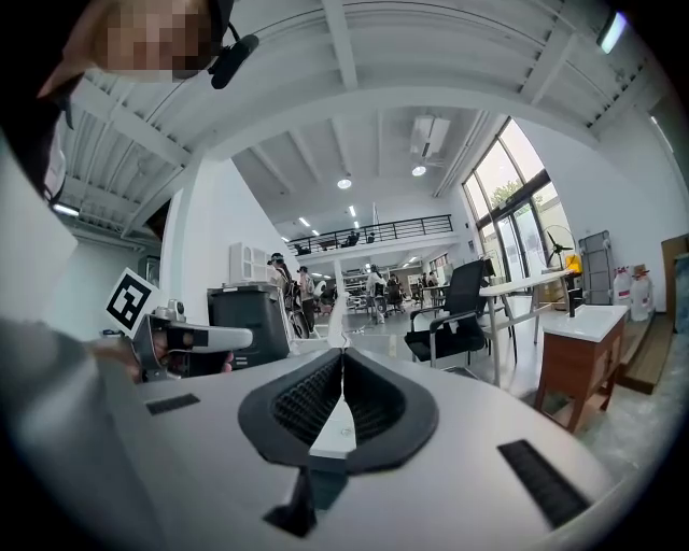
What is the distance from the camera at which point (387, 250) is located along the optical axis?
6001 millimetres

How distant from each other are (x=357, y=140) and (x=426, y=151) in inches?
88.43

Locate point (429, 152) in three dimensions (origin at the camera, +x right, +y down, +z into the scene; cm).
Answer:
(255.9, -364.6, 406.6)

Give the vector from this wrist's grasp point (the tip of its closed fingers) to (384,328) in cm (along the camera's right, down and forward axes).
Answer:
(83.1, 120.6, 320.0)

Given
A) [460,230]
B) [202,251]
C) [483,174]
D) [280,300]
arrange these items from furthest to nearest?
[460,230]
[483,174]
[280,300]
[202,251]

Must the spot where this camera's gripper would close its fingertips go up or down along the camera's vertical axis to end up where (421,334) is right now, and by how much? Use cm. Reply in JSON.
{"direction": "down", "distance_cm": 47.5}

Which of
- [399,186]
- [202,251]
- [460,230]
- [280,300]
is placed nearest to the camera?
[202,251]

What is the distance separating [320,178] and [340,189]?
37.43 inches

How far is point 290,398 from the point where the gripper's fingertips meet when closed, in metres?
0.050

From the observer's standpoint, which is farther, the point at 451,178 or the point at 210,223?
the point at 451,178

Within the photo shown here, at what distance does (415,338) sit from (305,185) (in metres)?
6.583

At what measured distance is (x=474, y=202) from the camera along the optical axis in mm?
4433

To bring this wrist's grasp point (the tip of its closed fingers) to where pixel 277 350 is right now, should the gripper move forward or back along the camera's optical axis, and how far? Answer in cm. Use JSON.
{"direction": "forward", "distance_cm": 107.5}

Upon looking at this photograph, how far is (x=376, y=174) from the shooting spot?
19.655 ft

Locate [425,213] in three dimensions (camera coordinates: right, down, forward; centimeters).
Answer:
(320.5, -227.4, 598.9)

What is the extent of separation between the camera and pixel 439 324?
85.4cm

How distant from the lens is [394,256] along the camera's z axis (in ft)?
21.699

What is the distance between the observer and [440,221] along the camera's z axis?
5831 millimetres

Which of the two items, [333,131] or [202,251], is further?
[333,131]

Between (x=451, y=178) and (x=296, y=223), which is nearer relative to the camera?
(x=451, y=178)

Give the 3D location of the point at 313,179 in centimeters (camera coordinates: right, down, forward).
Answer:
(-126.1, -353.2, 578.2)

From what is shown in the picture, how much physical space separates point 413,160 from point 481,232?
138.92 inches

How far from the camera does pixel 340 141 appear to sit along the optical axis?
447.5 centimetres

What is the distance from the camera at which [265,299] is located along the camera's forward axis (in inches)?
48.49

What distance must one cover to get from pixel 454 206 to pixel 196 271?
283.85 inches

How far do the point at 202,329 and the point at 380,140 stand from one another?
6.245 m

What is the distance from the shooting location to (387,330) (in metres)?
3.095
